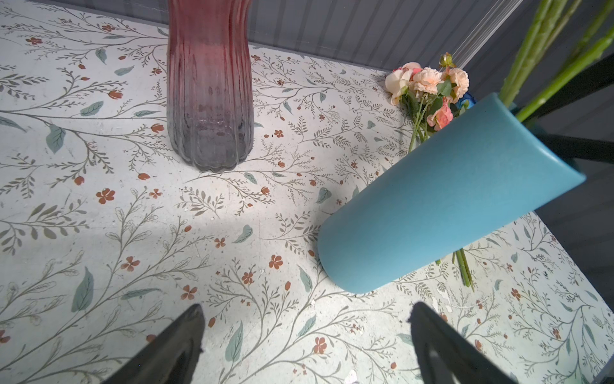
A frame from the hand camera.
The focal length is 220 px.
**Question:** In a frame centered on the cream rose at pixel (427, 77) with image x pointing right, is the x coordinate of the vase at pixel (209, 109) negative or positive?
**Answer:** Negative

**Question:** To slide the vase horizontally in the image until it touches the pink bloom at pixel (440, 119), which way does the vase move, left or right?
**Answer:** Right

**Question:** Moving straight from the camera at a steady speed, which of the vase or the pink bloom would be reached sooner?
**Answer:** The vase

